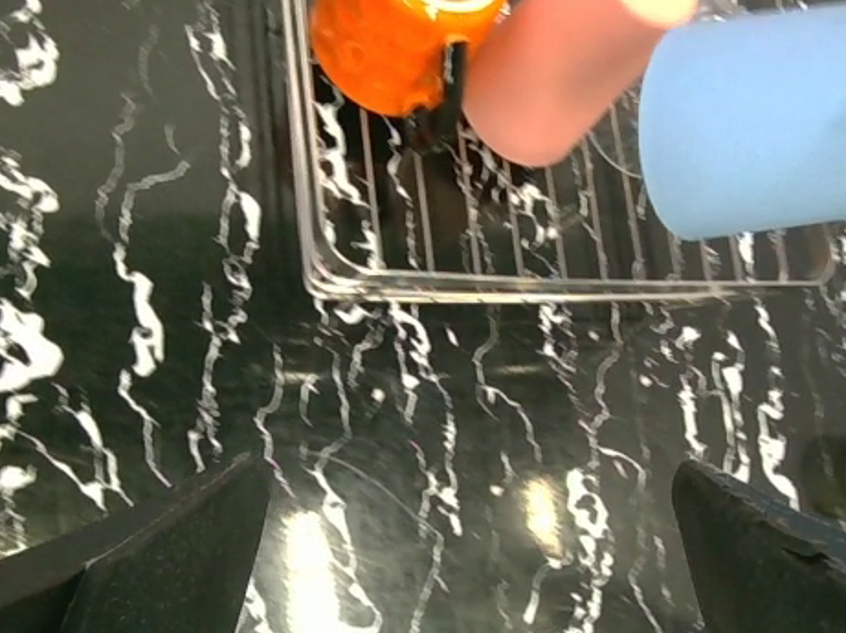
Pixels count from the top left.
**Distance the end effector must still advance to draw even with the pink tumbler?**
10.8 inches

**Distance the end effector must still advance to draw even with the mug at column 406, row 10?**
10.5 inches

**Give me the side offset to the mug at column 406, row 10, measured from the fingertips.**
1.3 inches to the left

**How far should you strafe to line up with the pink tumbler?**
1.9 inches to the right

